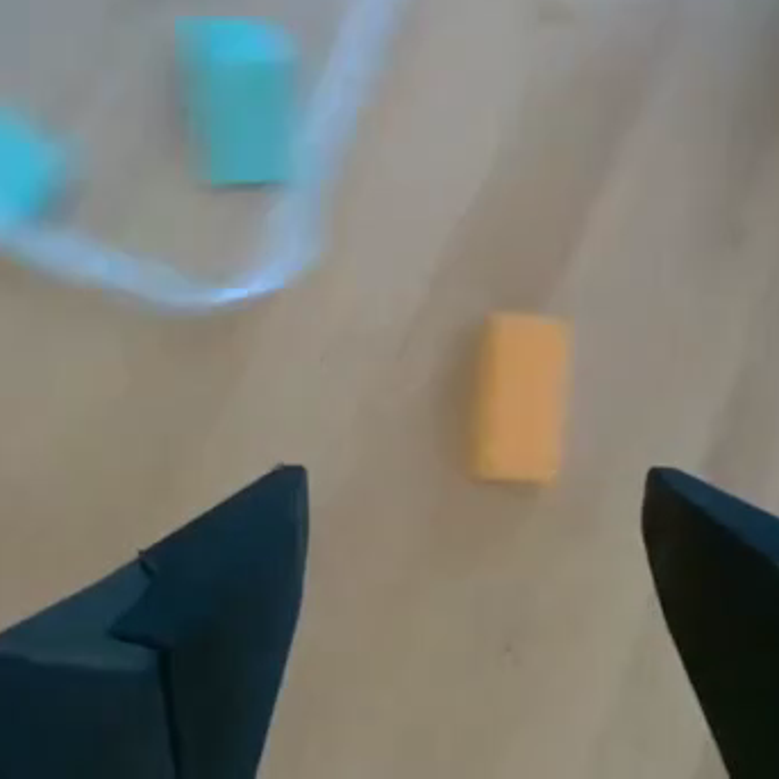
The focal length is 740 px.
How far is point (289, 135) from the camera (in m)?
0.26
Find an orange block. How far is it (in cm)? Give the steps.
Location: (523, 394)
Edges: (511, 481), (526, 314)
Span in the image = √((526 - 511)² + (481 - 314)²) = 168 px
Physical span ≈ 6.4 cm
Depth = focal length · physical span / span in the image = 740 · 6.4 / 168 = 28.2 cm
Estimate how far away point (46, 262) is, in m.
0.24
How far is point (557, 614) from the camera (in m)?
0.29
